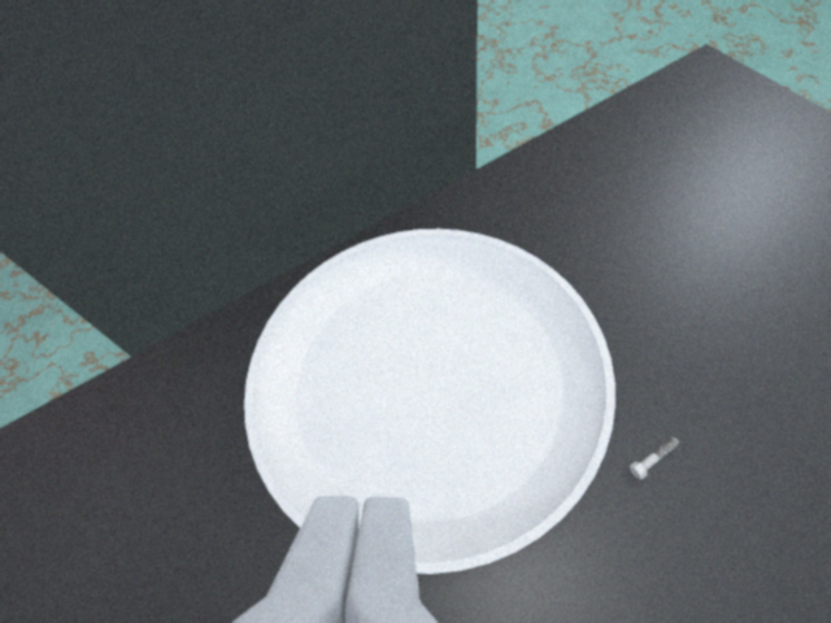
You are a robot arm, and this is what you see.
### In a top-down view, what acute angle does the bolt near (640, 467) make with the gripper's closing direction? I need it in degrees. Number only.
35

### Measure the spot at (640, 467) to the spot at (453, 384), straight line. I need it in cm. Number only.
9

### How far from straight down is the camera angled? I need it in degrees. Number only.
32

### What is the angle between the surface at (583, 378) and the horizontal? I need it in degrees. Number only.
31

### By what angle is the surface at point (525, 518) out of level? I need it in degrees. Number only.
36

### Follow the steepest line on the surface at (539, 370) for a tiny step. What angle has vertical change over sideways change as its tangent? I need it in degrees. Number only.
0

